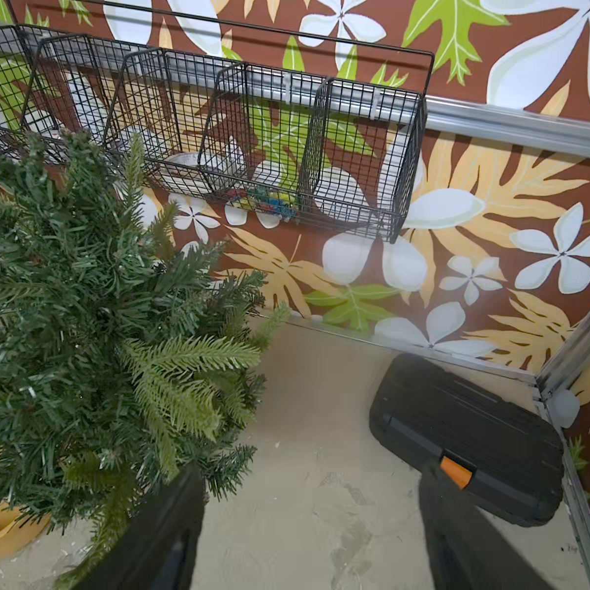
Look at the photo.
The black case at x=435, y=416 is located 42.2 cm from the end effector's fingertips.
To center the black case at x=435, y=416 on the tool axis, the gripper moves 17.2 cm to the right and 26.2 cm down.
